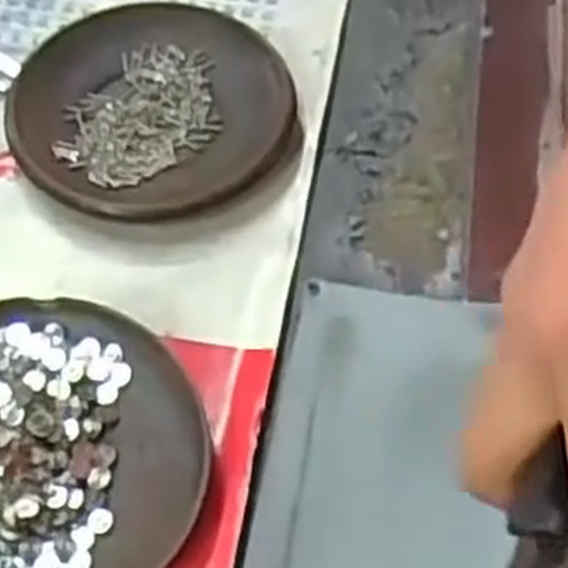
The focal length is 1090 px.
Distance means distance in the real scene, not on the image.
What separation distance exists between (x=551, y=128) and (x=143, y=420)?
20.4 centimetres

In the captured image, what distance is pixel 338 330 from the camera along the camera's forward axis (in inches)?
15.61

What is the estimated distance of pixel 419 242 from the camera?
0.429 m

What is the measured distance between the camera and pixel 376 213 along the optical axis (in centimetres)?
43.6

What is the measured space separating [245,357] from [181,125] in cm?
11.2

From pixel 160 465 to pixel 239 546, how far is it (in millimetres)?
36

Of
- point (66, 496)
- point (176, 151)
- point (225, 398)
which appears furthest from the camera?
point (176, 151)

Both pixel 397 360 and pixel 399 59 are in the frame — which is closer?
pixel 397 360

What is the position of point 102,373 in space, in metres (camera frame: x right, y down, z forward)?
(-0.063, 0.031, 0.377)

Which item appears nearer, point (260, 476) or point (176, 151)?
point (260, 476)

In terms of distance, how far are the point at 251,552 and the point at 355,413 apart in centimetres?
6.0

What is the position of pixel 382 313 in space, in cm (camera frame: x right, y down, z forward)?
(3.5, 1.1, 40.0)

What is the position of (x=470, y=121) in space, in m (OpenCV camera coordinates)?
(0.077, -0.068, 0.463)

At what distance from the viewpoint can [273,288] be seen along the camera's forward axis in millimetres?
401

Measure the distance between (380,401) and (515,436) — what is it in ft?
0.319

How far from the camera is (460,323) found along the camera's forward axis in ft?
1.301

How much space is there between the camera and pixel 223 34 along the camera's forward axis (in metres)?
0.464

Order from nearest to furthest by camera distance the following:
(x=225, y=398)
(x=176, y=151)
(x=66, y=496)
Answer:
(x=66, y=496) < (x=225, y=398) < (x=176, y=151)

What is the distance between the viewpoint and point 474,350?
1.278ft

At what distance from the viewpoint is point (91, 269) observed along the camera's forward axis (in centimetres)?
41.8

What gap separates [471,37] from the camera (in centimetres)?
48.9

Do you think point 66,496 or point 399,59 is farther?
point 399,59

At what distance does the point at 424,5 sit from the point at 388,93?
62mm
